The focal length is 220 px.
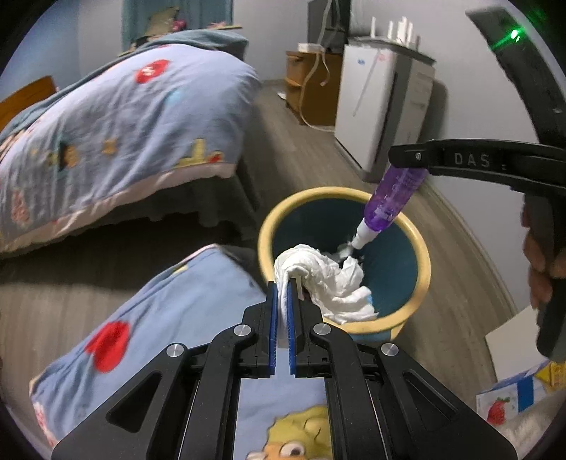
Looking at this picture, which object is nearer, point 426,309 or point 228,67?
point 228,67

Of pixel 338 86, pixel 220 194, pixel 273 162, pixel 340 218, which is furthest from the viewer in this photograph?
pixel 338 86

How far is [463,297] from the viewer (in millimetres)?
503

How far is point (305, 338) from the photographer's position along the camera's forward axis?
7.6cm

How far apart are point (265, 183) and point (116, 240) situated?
616 millimetres

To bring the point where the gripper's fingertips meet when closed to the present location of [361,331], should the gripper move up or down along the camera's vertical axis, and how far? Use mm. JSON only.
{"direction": "down", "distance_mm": 73}

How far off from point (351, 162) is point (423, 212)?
1.323 ft

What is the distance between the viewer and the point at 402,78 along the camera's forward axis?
0.529m

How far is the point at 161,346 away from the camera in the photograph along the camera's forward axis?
21.7 cm

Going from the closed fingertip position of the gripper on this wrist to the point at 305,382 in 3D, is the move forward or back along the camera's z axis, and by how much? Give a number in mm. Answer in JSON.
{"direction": "forward", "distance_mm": 71}

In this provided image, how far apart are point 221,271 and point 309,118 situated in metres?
1.259

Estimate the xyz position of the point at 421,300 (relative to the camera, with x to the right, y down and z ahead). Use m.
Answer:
(0.183, 0.088, 0.236)

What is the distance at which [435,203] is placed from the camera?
0.760 m

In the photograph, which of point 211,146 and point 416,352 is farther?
point 416,352

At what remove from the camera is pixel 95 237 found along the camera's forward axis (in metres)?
0.615

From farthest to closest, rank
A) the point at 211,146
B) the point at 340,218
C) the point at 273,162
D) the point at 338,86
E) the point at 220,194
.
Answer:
the point at 338,86 → the point at 273,162 → the point at 220,194 → the point at 340,218 → the point at 211,146

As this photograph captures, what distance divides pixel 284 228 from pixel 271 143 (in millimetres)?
867

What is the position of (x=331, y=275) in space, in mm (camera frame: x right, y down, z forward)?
(31, 27, 137)

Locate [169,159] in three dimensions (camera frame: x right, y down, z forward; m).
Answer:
(-0.173, -0.114, 0.286)

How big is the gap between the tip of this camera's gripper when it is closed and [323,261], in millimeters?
31

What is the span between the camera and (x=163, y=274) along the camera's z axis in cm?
28.0

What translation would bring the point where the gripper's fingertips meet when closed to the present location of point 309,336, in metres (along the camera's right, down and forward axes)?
(0.010, 0.005, -0.053)

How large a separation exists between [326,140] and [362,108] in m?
0.399

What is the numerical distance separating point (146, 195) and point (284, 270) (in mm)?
343

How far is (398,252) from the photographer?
1.149 feet

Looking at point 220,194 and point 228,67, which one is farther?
point 220,194

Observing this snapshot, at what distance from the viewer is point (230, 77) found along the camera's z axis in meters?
0.279
